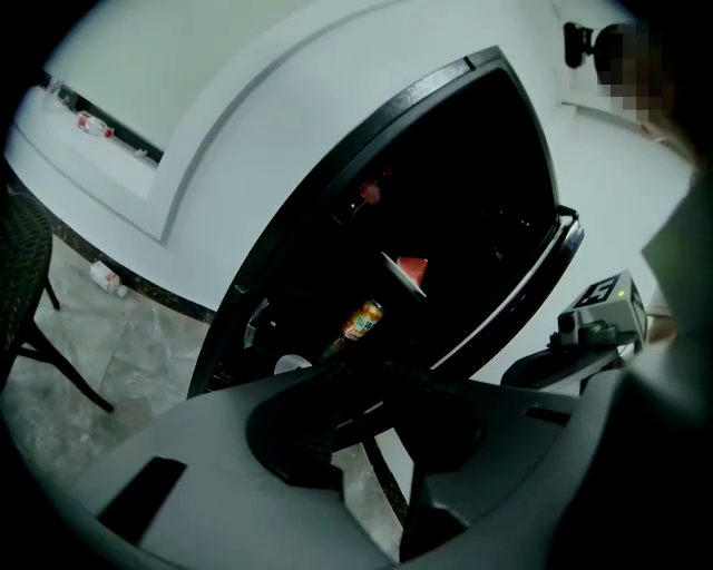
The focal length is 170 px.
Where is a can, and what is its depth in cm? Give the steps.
Position in the image: (362, 321)
Opposite edges: (346, 337), (379, 304)
Span in the image = sqrt((379 - 346)^2 + (337 - 304)^2) = 47 px
Physical span ≈ 12.2 cm
Distance = focal length * physical span / span in the image = 170 * 12.2 / 47 = 44.1 cm
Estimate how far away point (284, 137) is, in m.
0.34
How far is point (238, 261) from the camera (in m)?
0.47
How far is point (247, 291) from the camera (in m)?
0.17
